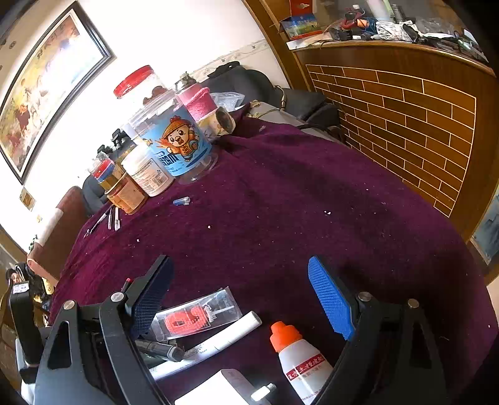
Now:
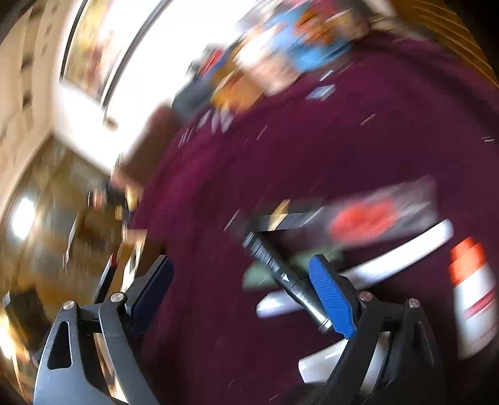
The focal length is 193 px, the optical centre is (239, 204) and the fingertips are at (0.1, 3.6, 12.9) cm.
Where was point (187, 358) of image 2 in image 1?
out of view
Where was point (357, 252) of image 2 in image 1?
[190, 338]
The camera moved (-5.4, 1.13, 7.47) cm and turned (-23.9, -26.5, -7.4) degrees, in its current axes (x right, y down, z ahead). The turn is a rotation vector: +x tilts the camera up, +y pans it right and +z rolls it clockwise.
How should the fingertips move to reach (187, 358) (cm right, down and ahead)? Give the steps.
Match in image 1: out of view, so can't triangulate
Depth ≈ 16.3 cm
Right of the camera ≈ -6.0 cm
Down from the camera ≈ 17.8 cm
Offset = (right, down, depth) - fingertips = (-6.0, 17.8, 16.3) - (0.1, 3.6, 12.9) = (-6.1, 14.2, 3.4) cm
Would closing now pinch that exact spot? no
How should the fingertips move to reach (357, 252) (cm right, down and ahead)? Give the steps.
Match in image 1: (190, 338)
Lens distortion: too large to triangulate
Depth ≈ 11.1 cm
Right of the camera ≈ 8.0 cm
Down from the camera ≈ 3.3 cm
Offset = (right, down, depth) - fingertips = (8.0, 3.3, 11.1) - (0.1, 3.6, 12.9) = (7.9, -0.3, -1.8) cm
Would closing now pinch that exact spot? no
